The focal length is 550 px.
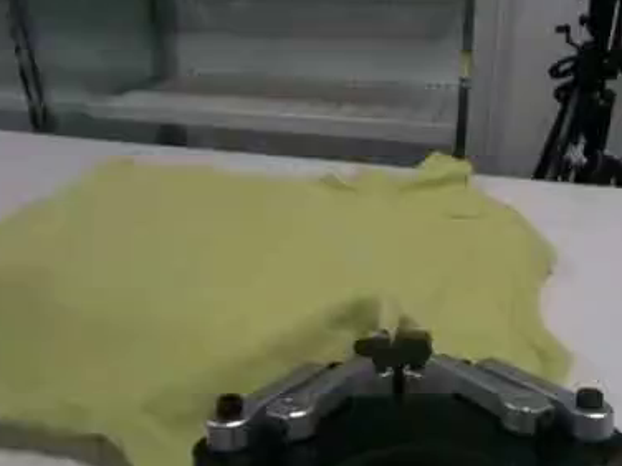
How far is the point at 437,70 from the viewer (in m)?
1.37

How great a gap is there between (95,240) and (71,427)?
9.60 inches

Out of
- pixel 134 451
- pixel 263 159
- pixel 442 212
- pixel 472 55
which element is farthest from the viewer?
pixel 472 55

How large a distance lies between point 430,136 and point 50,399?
0.87m

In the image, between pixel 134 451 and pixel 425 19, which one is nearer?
pixel 134 451

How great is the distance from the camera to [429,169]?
60.9 cm

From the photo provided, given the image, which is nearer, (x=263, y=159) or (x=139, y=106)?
(x=263, y=159)

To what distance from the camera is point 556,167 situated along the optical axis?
3.514 feet

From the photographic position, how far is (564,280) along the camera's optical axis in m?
0.40

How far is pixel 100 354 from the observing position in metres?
0.35

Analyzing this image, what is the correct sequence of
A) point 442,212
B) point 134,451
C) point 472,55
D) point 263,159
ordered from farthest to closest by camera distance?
point 472,55 → point 263,159 → point 442,212 → point 134,451

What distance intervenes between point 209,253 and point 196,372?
160mm

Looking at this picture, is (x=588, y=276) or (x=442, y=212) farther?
(x=442, y=212)

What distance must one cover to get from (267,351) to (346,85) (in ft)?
3.92

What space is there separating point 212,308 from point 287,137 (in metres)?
1.23

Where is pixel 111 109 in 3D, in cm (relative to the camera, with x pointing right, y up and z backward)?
(-47.2, 29.5, -137.4)

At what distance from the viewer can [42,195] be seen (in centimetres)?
61.7

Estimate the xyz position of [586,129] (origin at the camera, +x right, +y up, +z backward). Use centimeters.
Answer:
(52.0, 19.6, -97.8)

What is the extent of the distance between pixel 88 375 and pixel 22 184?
16.16 inches

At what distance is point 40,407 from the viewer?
30.4 cm

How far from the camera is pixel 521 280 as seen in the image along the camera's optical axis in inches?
15.50

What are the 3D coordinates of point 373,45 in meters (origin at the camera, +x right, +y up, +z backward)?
(0.163, 0.487, -1.411)

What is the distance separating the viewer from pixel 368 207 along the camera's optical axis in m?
0.55
